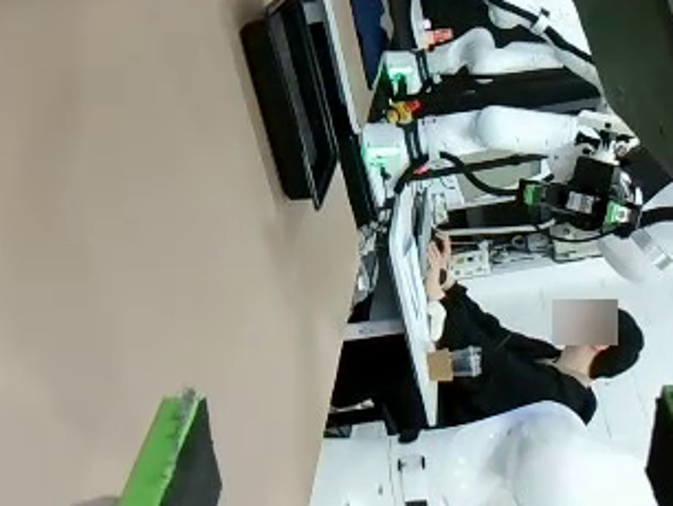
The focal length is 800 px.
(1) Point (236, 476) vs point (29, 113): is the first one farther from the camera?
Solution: Yes.
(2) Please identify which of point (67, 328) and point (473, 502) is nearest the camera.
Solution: point (67, 328)
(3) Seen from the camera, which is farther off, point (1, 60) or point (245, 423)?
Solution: point (245, 423)
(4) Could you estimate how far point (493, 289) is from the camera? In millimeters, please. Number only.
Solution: 5149
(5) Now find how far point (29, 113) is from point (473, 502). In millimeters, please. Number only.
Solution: 768
